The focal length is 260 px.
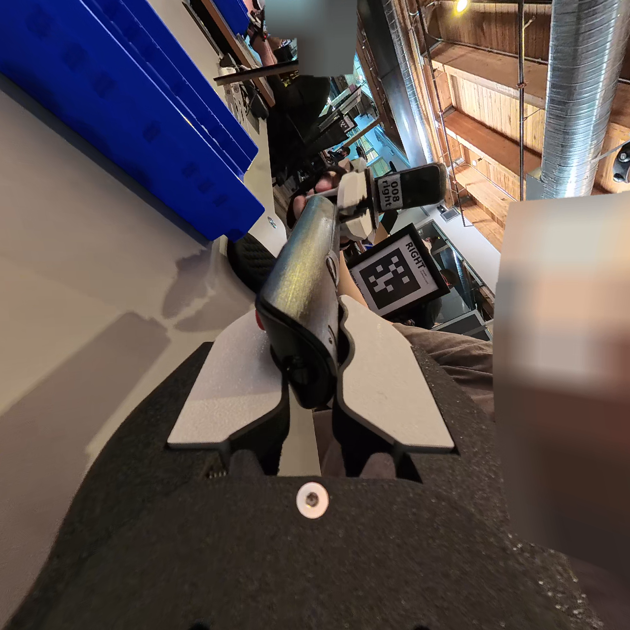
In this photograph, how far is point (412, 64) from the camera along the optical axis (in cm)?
476.2

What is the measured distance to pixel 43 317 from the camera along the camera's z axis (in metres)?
0.177

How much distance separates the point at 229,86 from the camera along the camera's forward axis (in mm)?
704

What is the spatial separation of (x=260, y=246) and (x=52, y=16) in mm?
324

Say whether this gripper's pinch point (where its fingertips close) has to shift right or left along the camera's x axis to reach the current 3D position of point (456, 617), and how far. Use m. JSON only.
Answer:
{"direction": "right", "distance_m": 0.021}

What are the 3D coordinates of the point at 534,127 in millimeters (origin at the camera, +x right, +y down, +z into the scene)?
(3083, -2644, 3720)

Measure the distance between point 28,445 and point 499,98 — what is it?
605.5 cm

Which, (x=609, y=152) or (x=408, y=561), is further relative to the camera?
(x=609, y=152)

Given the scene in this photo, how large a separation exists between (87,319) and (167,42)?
0.417m

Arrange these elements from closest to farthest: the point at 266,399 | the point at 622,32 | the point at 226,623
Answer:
the point at 226,623 → the point at 266,399 → the point at 622,32

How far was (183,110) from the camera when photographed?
415 millimetres

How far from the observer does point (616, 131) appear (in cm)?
239.5

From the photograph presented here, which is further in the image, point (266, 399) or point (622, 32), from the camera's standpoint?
point (622, 32)

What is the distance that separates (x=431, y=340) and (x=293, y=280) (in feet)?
1.508

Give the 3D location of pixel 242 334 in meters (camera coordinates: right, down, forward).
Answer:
(-0.027, 0.007, 0.098)

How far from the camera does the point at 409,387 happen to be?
78mm

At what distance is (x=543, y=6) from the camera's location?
2.761m

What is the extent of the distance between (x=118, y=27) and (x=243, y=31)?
156.9 centimetres

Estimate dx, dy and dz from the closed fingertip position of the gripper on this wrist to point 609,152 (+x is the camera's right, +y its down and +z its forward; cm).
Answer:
(258.2, -141.7, 217.3)

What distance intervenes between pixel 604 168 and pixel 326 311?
14.952 feet

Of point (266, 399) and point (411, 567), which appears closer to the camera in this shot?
point (411, 567)

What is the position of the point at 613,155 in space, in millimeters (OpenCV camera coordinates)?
(3059, -1639, 2709)

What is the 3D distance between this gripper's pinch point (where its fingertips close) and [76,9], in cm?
30.2

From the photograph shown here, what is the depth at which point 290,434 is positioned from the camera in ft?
1.134

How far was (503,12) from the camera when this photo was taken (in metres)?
3.287

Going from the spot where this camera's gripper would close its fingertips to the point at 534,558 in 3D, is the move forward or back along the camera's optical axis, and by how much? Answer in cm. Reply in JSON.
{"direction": "back", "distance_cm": 9.8}

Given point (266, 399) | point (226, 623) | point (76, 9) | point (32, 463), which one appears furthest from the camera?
point (76, 9)
